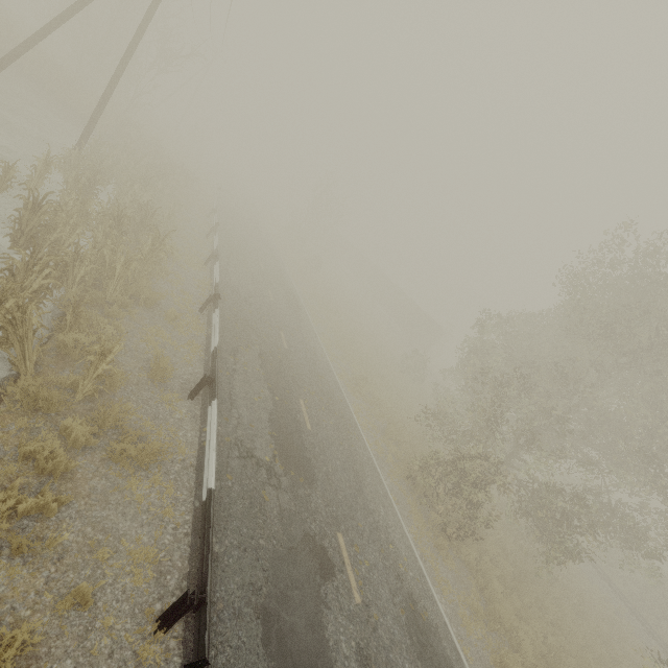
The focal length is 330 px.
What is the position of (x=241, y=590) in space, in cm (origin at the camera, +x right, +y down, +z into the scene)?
(-162, 450, 587)

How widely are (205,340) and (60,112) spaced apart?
68.2 feet

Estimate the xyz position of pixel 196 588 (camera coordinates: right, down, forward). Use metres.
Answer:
(-2.05, 3.80, 4.99)

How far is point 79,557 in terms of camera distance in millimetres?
4840

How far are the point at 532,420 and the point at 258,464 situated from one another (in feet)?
40.6

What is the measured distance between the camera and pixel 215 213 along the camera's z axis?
79.9 ft

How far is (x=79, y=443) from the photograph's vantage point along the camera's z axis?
231 inches

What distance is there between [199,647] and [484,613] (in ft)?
34.7

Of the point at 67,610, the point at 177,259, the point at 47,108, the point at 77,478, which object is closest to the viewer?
the point at 67,610

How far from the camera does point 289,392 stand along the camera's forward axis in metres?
12.5

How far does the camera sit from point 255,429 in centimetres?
948

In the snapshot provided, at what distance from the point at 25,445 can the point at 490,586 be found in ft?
48.3

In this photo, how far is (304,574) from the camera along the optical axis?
6922 mm

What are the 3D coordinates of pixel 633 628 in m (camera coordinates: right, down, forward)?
(17.47, 17.23, 19.52)

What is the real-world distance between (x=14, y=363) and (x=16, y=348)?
24.4 inches

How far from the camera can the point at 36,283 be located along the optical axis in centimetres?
720

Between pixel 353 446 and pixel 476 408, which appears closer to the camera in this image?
pixel 353 446

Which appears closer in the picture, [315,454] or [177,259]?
[315,454]

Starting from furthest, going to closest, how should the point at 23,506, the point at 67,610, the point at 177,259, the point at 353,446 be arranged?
1. the point at 177,259
2. the point at 353,446
3. the point at 23,506
4. the point at 67,610
